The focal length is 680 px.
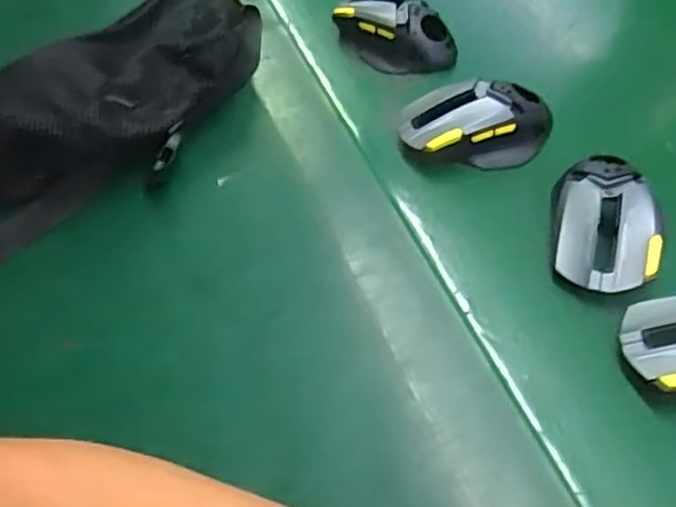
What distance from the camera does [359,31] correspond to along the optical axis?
581 mm

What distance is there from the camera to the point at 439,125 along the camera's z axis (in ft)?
1.651

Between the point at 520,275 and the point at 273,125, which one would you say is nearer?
the point at 520,275

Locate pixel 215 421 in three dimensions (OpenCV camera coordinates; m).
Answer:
(-0.071, 0.097, 0.399)

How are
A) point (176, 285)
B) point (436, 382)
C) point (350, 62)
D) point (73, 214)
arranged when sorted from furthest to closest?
1. point (350, 62)
2. point (73, 214)
3. point (176, 285)
4. point (436, 382)

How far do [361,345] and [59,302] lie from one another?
20.6 centimetres

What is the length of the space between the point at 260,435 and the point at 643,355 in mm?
224

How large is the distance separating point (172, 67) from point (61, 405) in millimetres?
255

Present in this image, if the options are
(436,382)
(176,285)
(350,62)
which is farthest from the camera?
(350,62)

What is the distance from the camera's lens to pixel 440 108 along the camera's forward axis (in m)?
0.509

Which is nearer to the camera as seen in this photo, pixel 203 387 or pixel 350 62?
pixel 203 387

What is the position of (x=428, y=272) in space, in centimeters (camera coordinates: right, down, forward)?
(6.0, 1.2, 45.9)

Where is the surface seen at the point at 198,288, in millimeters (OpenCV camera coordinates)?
(-93, 23, 454)

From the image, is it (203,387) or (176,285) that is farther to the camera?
(176,285)

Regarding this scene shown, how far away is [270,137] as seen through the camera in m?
0.532

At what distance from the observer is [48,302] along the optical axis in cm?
45.9

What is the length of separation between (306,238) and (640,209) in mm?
219

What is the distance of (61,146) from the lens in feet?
1.578

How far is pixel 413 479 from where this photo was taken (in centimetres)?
37.5

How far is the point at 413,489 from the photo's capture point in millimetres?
371

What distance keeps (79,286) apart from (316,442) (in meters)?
0.199

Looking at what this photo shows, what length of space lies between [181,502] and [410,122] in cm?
31.9

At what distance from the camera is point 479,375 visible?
417 mm
